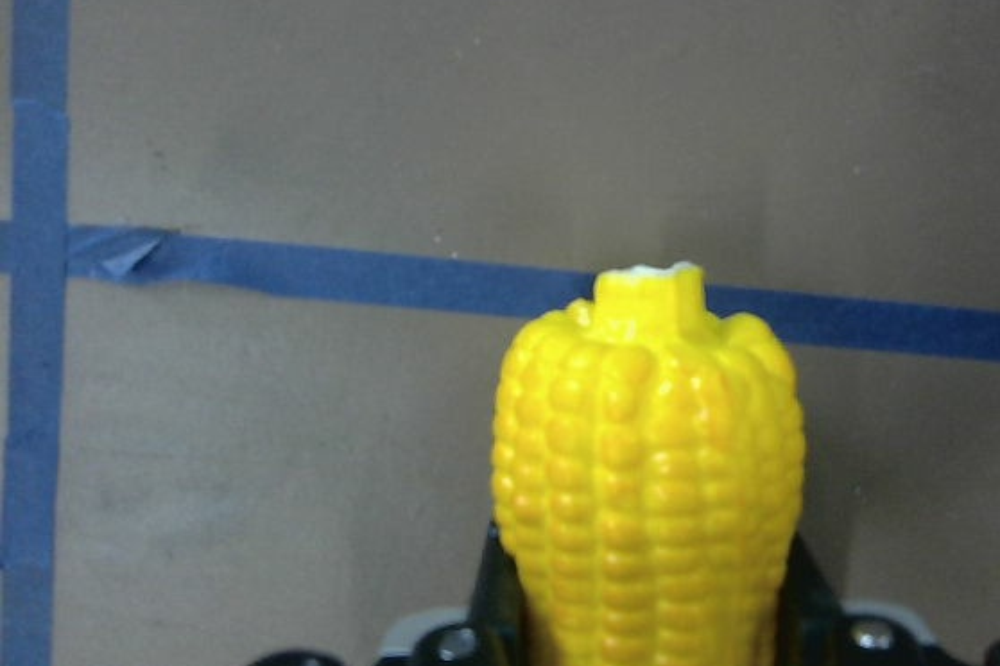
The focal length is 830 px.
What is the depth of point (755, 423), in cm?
11.7
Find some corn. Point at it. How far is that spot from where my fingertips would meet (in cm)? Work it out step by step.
Where the fingertips would meet: at (638, 565), depth ≈ 16.0 cm
Corn: at (651, 437), depth ≈ 11.3 cm
Forward = object depth - fingertip depth = 11.3 - 16.0 = -4.7 cm
Right of the fingertips ≈ -0.2 cm
Down from the fingertips ≈ -3.4 cm
Distance = √(forward² + right² + down²) = √((-4.7)² + (-0.2)² + (-3.4)²) = 5.8 cm
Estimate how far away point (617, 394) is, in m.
0.11
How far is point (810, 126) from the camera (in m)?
0.15
